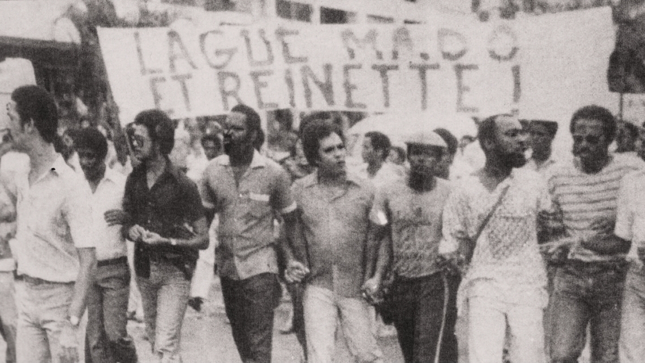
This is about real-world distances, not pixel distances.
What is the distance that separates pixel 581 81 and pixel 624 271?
2.33 m

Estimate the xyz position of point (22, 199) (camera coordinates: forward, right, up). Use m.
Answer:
(4.59, -1.56, -0.09)

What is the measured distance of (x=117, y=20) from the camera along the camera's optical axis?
10133 millimetres

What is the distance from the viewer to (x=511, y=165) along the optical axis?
16.8 ft

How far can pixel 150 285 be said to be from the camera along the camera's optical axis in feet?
17.7

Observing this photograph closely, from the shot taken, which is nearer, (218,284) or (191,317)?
(191,317)

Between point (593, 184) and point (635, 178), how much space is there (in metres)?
0.36

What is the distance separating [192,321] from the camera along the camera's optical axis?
8.39 meters

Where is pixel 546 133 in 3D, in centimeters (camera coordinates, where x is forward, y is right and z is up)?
(690, 175, 37)

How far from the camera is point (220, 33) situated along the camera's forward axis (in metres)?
7.71

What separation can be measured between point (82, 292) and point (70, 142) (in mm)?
4039

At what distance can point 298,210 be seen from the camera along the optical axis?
5.49 m

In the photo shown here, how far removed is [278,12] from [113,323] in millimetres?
5426

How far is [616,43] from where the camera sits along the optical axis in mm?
9195

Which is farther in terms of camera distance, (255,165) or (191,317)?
(191,317)

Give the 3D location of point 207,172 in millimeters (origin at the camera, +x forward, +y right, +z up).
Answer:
(5750, -748, 59)

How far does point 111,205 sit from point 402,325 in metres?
2.04

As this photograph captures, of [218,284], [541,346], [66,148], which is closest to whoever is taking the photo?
[541,346]

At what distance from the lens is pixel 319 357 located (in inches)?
206

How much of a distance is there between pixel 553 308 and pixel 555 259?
1.07 ft

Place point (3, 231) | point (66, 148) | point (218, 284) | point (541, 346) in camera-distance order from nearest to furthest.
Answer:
point (541, 346), point (3, 231), point (66, 148), point (218, 284)

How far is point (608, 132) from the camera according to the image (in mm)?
5441

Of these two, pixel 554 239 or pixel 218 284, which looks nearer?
pixel 554 239
